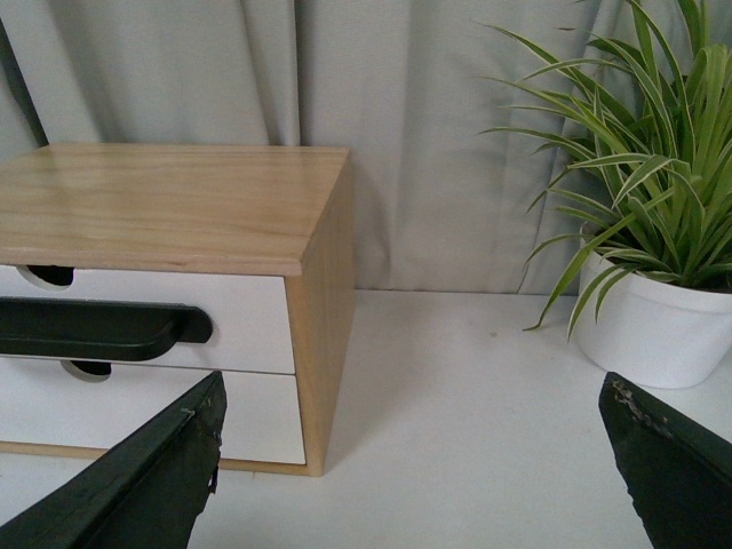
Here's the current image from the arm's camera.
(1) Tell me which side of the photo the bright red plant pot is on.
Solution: The pot is white, and it's on the right
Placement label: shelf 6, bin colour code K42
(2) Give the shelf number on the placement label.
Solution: Shelf 6
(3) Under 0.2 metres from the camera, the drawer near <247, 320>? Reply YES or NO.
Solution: NO
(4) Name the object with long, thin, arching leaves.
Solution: A potted plant
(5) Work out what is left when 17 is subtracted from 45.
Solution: 28
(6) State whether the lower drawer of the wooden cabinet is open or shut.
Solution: Shut
